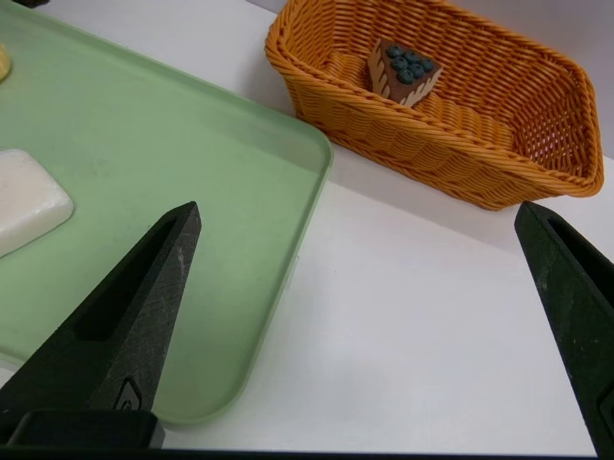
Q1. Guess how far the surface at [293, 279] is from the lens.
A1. 12.3 inches

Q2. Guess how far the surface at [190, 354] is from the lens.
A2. 10.6 inches

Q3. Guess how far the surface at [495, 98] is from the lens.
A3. 17.6 inches

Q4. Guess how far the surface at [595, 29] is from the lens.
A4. 15.4 inches

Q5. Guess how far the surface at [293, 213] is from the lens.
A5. 13.5 inches

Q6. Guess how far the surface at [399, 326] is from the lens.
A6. 12.3 inches

